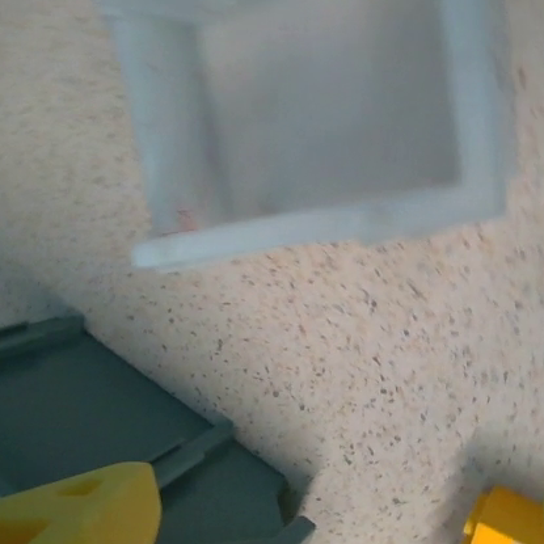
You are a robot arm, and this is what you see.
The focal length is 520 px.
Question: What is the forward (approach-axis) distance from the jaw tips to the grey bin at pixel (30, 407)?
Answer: 14.9cm

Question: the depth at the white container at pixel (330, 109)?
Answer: 22.9cm

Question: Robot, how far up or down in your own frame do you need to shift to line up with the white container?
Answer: up by 4.6cm

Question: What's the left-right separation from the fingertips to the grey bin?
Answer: left by 16.9cm

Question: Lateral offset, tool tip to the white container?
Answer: left by 0.7cm

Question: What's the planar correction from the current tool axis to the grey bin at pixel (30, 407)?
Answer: left by 16.9cm; down by 10.0cm

